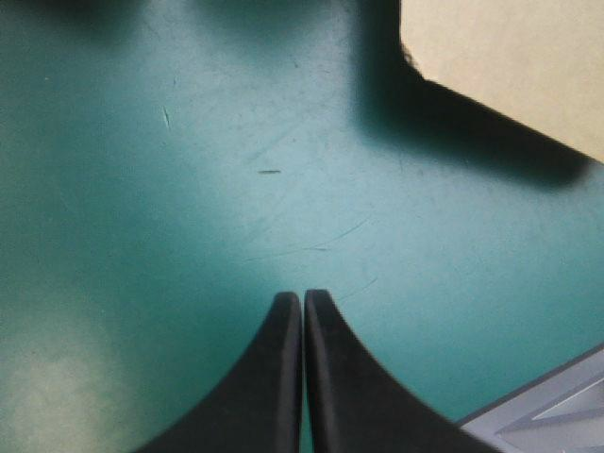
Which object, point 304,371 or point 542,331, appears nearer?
point 304,371

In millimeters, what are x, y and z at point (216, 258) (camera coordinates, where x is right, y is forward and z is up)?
(-34, 197, -23)

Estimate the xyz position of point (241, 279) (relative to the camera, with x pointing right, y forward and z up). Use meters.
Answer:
(-0.024, 0.196, -0.032)

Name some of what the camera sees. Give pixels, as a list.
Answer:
- box (510,66)

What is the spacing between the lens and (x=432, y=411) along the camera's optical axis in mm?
67

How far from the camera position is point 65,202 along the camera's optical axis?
195mm

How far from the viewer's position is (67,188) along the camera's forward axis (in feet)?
0.644

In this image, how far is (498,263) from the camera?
208 mm

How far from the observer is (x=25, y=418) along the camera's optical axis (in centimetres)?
18.0

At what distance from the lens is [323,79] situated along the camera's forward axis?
21.6cm

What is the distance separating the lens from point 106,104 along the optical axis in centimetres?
20.4

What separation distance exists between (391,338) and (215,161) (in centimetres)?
10.7

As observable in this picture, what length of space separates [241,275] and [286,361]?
11.5cm

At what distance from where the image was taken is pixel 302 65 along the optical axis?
21.6 cm

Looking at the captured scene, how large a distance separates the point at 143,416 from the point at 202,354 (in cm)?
3.1

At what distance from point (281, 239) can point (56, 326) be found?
0.314 ft

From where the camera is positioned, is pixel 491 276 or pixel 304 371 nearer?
pixel 304 371
